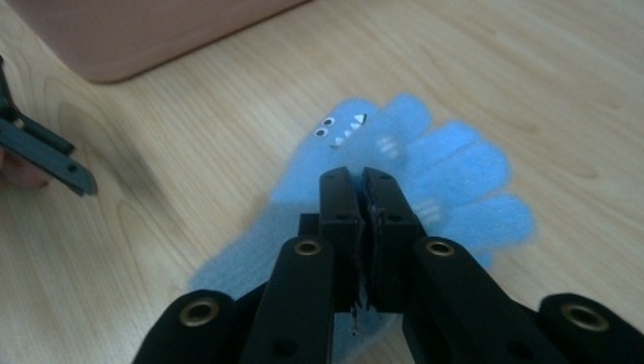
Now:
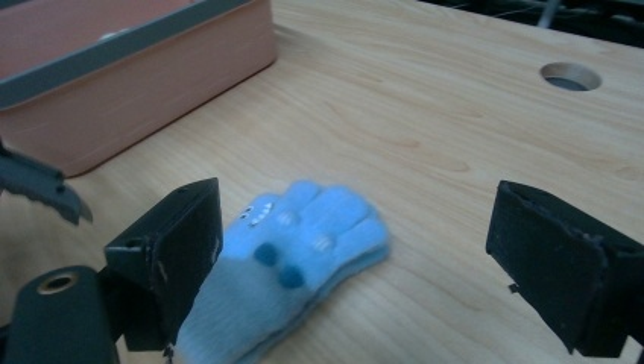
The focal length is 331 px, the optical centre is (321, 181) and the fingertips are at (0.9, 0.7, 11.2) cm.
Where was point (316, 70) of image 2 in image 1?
[413, 1]
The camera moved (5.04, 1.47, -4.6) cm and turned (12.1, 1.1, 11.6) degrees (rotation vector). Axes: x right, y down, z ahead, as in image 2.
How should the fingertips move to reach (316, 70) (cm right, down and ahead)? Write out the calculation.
Match in image 1: (413, 1)
Lens distortion: small
Corrected for the turn = (413, 1) rotated by (-12.1, -1.1, -11.6) degrees = (371, 71)
Disparity in x = 371 - 316 = 55 px
Pixels from centre = 371 - 321 = 50 px
Depth = (focal length * move right - pixels from centre * move ahead) / disparity = (331 * 5.04 - 50 * (-4.6)) / 55 = (1668.24 - (-230)) / 55 = 1898.24 / 55 = 34.5 cm
Right of the camera = (x - centre x) * depth / focal length = (316 - 321) * 34.5 / 331 = -0.5 cm
Down from the camera = (y - centre y) * depth / focal length = (70 - 181) * 34.5 / 331 = -11.6 cm
From the fingertips = (right, down, depth) - fingertips = (-0.5, -11.6, 34.5) - (0.9, 0.7, 11.2) = (-1.4, -12.3, 23.3) cm
Is that point where the fingertips would close? no
